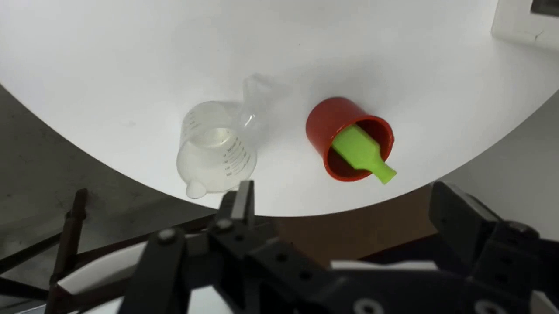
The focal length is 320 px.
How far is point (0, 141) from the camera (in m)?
1.083
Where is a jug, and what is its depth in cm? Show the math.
Position in the image: (216, 157)
Edge pixels: (181, 131), (254, 140)
Span in pixels = √((254 − 181)² + (140 − 131)²) = 74 px
True span ≈ 9.7 cm
Distance from the camera = focal length × true span / span in pixels = 320 × 9.7 / 74 = 41.9 cm
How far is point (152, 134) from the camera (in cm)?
38.9
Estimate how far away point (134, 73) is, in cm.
34.7
